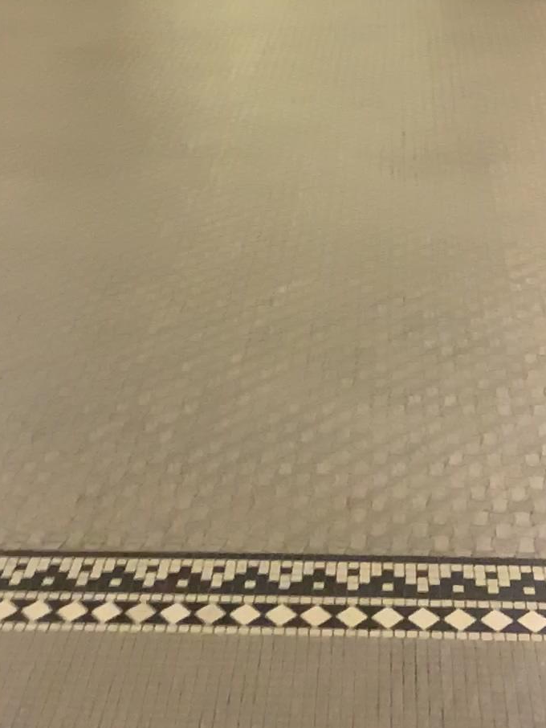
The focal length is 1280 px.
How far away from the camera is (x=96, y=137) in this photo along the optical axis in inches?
183

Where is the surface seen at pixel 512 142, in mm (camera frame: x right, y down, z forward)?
(823, -758, 4358)

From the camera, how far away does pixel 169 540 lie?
8.23ft

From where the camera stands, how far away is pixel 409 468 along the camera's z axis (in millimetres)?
2688

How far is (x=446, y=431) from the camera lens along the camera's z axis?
2803mm

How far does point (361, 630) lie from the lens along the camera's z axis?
226cm

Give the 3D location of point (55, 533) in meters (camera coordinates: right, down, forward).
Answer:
(-0.43, 0.33, 2.55)

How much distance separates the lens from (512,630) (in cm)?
224

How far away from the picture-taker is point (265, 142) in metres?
4.48

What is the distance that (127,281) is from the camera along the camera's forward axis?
3.57 m

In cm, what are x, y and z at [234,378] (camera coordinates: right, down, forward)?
(-9, 3, 306)

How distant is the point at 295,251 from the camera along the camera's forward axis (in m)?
3.69
